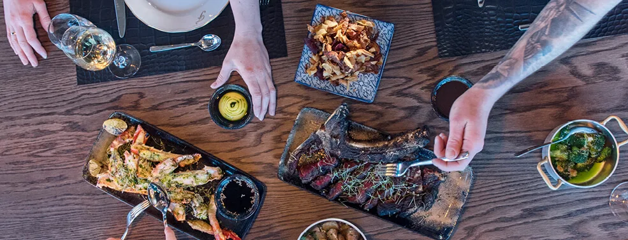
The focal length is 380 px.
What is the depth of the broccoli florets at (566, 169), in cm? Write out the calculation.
Edges: (554, 163), (577, 174)
True size ≈ 14.5 cm
Size in the image = √((577 - 554)² + (174 - 163)²) = 25 px
Distance = focal length · true size / size in the image = 380 · 14.5 / 25 = 220.4 cm
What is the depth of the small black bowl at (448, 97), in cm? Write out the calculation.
Edges: (464, 77), (438, 116)
True size ≈ 27.7 cm
Size in the image = √((464 - 438)² + (116 - 77)²) = 47 px
Distance = focal length · true size / size in the image = 380 · 27.7 / 47 = 224.0 cm
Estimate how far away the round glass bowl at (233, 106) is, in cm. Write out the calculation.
Edges: (208, 106), (252, 106)
True size ≈ 26.6 cm
Size in the image = 252 - 208 = 44 px
Distance = focal length · true size / size in the image = 380 · 26.6 / 44 = 229.7 cm
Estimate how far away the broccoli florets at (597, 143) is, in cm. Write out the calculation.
Edges: (596, 132), (596, 157)
True size ≈ 13.6 cm
Size in the image = 157 - 132 = 25 px
Distance = focal length · true size / size in the image = 380 · 13.6 / 25 = 206.7 cm
